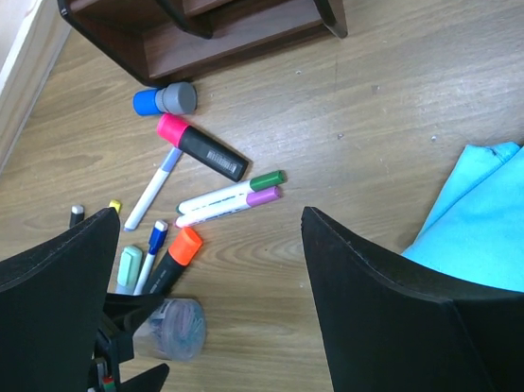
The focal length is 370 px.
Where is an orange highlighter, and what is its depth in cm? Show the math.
Position in the image: (186, 245)
Endpoints: (163, 258), (183, 271)
Size in pixels = sqrt((183 - 163)^2 + (271 - 258)^2) = 24 px
Physical size ≈ 2.6 cm
Distance = focal length * physical size / size in pixels = 370 * 2.6 / 24 = 40.1 cm
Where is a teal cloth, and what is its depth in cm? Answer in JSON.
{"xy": [470, 240], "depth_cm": 25.1}
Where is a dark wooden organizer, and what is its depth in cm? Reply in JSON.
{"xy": [186, 7], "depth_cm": 28.2}
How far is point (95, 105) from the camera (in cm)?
45.9
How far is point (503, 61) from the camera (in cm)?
25.9
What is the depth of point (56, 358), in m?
0.09
